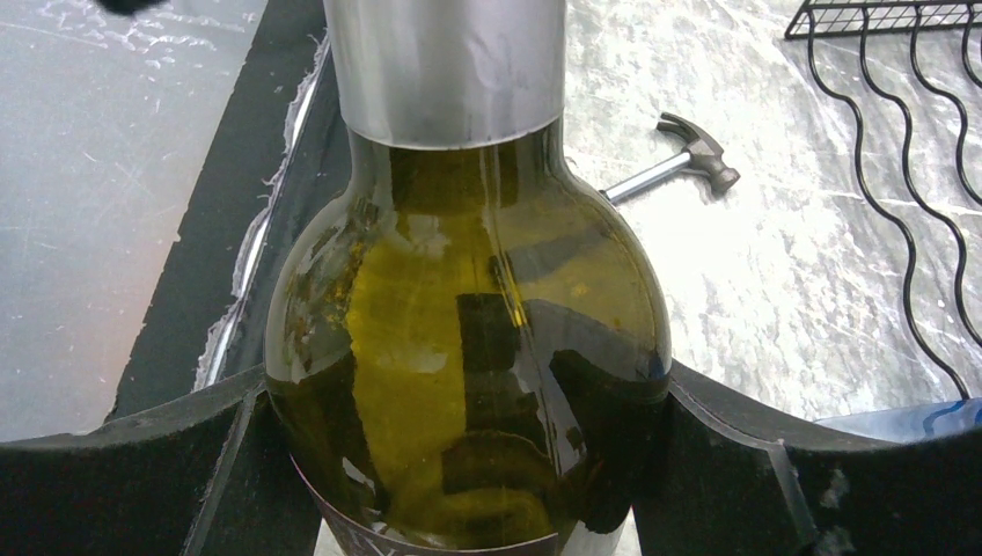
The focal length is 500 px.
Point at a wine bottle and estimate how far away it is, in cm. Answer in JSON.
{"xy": [468, 358], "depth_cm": 6.7}
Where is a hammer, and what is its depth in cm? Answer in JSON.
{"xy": [701, 156], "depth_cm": 32.8}
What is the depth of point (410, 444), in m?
0.069
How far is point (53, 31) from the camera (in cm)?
36.7
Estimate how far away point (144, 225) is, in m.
0.316
